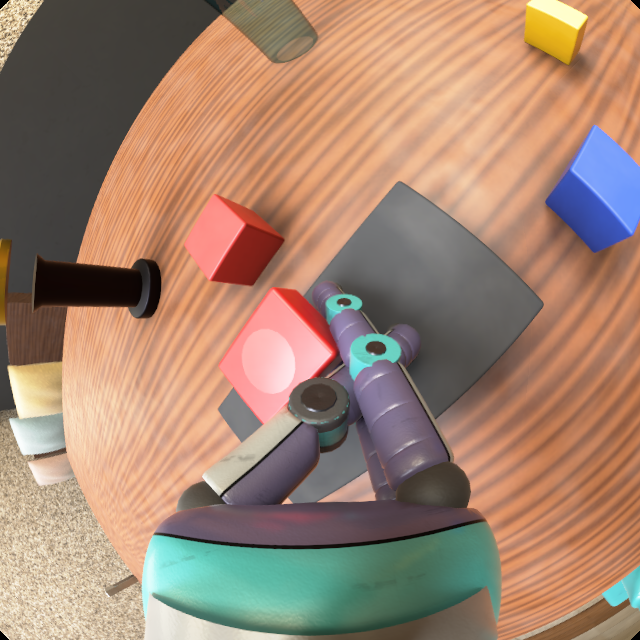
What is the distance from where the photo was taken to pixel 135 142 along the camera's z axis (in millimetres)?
328

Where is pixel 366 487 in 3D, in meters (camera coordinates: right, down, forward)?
(0.032, 0.116, 0.159)

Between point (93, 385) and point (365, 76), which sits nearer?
point (365, 76)

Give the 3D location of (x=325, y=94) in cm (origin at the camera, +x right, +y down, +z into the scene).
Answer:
(0.5, -18.6, 16.7)

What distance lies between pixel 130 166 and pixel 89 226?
222 millimetres

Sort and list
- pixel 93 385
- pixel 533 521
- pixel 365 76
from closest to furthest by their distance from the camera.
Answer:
pixel 533 521 < pixel 365 76 < pixel 93 385

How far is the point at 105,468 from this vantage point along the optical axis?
1.412 ft

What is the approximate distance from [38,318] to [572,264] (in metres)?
1.734

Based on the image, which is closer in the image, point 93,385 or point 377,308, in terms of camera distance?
point 377,308

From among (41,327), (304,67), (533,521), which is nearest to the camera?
(533,521)

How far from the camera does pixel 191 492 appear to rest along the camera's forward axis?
0.048m

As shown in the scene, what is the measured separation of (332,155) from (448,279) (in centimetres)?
12.5

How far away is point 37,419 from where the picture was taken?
31.08 inches

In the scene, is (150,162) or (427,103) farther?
(150,162)

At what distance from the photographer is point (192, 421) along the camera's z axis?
23.7 cm

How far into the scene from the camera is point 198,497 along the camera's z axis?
0.153 ft

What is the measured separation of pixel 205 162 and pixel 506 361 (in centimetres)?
30.7

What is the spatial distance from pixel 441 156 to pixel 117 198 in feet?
1.590

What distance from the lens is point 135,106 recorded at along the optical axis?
86.2 centimetres

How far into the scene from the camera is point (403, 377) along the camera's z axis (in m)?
0.066

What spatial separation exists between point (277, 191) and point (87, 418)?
694 mm

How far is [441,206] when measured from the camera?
13.7cm

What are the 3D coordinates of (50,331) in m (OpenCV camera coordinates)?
(-1.457, 0.062, 0.929)
